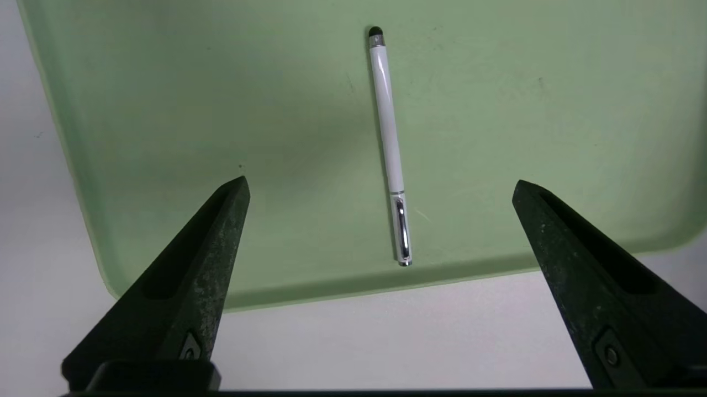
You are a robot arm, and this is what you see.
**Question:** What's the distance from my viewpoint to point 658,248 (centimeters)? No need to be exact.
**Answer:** Roughly 24cm

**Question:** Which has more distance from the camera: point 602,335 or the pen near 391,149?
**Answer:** The pen near 391,149

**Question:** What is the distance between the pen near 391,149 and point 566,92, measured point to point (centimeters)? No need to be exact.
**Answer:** Roughly 11cm

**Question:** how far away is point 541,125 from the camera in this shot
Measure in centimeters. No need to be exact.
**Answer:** Roughly 21cm

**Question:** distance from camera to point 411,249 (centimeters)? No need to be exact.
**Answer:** Roughly 23cm

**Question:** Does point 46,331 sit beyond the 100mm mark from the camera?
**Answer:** Yes

